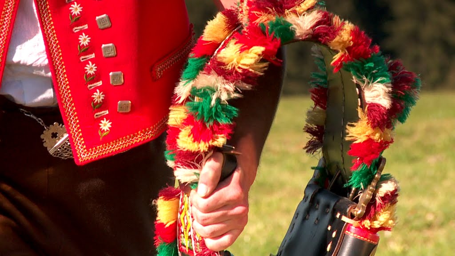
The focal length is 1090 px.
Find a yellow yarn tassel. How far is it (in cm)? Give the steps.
Pixel: (243, 58)
Endpoints: (219, 53), (268, 64)
Size in the image = √((268 − 219)² + (64 − 53)²) = 50 px
Real size ≈ 7.9 cm
Depth = focal length × real size ÷ size in the image = 1090 × 7.9 ÷ 50 = 172.2 cm
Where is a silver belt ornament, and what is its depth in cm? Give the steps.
Pixel: (53, 138)
Endpoints: (21, 108), (72, 158)
Size in the image = √((72 − 21)² + (158 − 108)²) = 71 px
Real size ≈ 12.7 cm
Depth = focal length × real size ÷ size in the image = 1090 × 12.7 ÷ 71 = 195.0 cm
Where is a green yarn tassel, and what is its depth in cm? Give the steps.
Pixel: (209, 110)
Endpoints: (190, 93), (233, 118)
Size in the image = √((233 − 190)² + (118 − 93)²) = 50 px
Real size ≈ 7.8 cm
Depth = focal length × real size ÷ size in the image = 1090 × 7.8 ÷ 50 = 170.0 cm
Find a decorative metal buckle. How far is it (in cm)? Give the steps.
Pixel: (368, 192)
Endpoints: (355, 218), (385, 158)
Size in the image = √((385 − 355)² + (218 − 158)²) = 67 px
Real size ≈ 11.0 cm
Depth = focal length × real size ÷ size in the image = 1090 × 11.0 ÷ 67 = 179.0 cm
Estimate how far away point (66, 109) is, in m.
1.89
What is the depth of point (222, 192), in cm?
168.6
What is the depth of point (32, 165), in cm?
199.4
